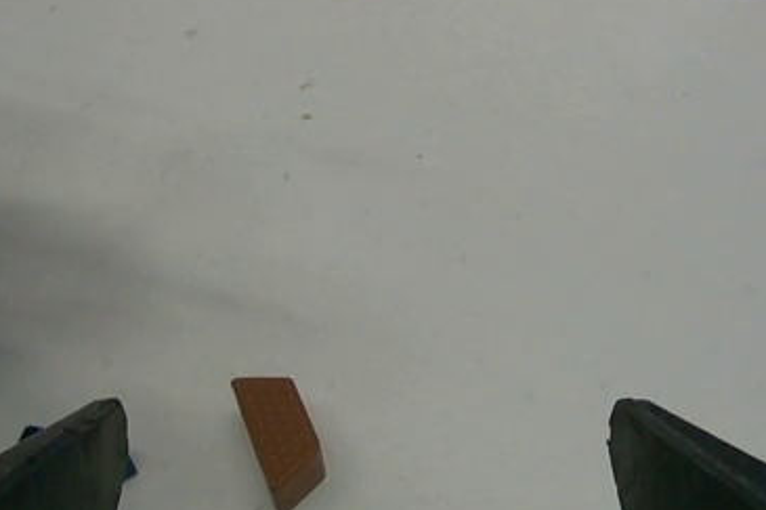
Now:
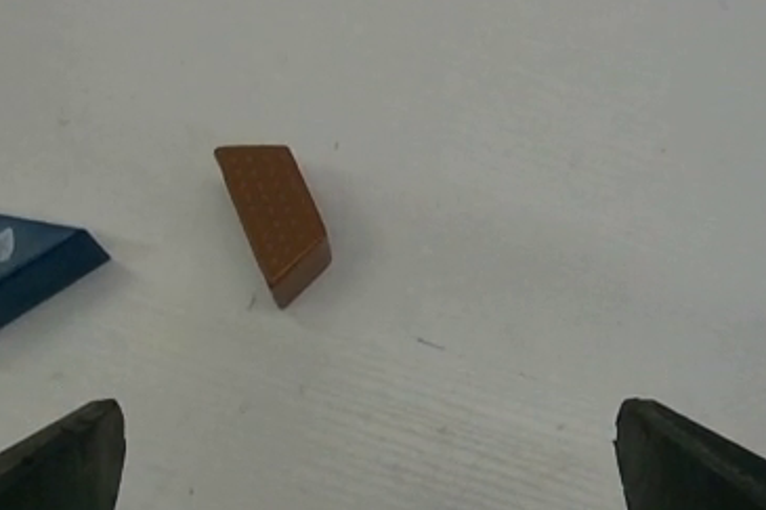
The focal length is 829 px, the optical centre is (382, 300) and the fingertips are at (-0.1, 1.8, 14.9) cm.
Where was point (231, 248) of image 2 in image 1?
[240, 463]
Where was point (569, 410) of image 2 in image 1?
out of view
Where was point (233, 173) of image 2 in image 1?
[246, 398]
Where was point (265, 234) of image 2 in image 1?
[270, 447]
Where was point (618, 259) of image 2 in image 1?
[570, 474]
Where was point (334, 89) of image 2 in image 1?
[331, 339]
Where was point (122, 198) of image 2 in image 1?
[151, 423]
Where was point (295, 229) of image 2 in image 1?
[295, 443]
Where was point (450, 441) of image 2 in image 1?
out of view
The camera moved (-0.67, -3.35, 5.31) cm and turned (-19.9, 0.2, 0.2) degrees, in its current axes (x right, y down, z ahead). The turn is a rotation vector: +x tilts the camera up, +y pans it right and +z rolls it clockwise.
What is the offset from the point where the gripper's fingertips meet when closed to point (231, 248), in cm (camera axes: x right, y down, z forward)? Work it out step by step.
Match in image 1: (240, 463)
Lens distortion: small
Corrected for the turn = (240, 463) rotated by (19.9, -0.2, -0.2) degrees = (238, 173)
Shift in y = 173 − 248 = -75 px
Pixels from centre = 173 − 300 = -127 px
Depth = (focal length × move down − pixels from centre × move ahead) ÷ shift = (829 × (-3.35) − (-127) × 5.31) ÷ (-75) = (-2777.15 − (-674.37)) ÷ (-75) = -2102.78 ÷ (-75) = 28.0 cm
Right of the camera = (x − centre x) × depth ÷ focal length = (231 − 382) × 28.0 ÷ 829 = -5.1 cm
Down from the camera = (y − centre y) × depth ÷ focal length = (248 − 300) × 28.0 ÷ 829 = -1.8 cm
Offset = (right, down, depth) − fingertips = (-5.1, -1.8, 28.0) − (-0.1, 1.8, 14.9) = (-5.0, -3.6, 13.1) cm
Between the fingers? no
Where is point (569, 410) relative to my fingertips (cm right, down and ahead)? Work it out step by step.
Match in image 1: out of view, so can't triangulate
Depth by eye ≈ 27.4 cm
Right of the camera = (x − centre x) × depth ÷ focal length = (569 − 382) × 27.4 ÷ 829 = 6.2 cm
Down from the camera = (y − centre y) × depth ÷ focal length = (410 − 300) × 27.4 ÷ 829 = 3.6 cm
Offset = (right, down, depth) − fingertips = (6.2, 3.6, 27.4) − (-0.1, 1.8, 14.9) = (6.3, 1.8, 12.5) cm
Between the fingers? no
